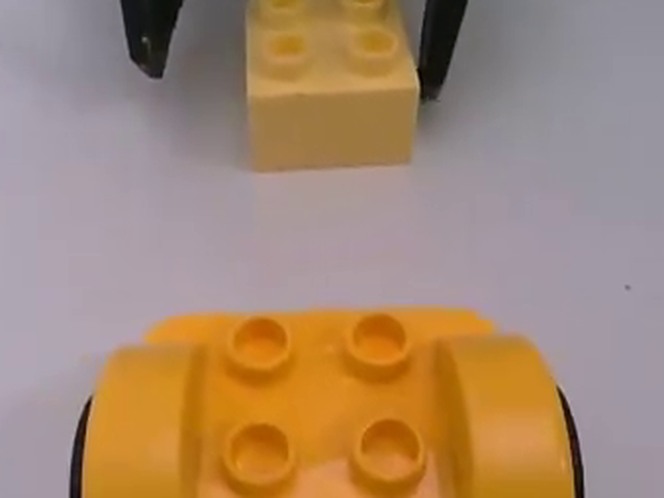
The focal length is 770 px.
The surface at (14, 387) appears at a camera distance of 125 mm.
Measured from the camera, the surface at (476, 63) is 182 mm away.
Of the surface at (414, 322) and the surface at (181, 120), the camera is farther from the surface at (181, 120).
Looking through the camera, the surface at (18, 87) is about 176 mm away.
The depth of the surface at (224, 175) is 158 mm.
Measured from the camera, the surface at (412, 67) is 149 mm away.
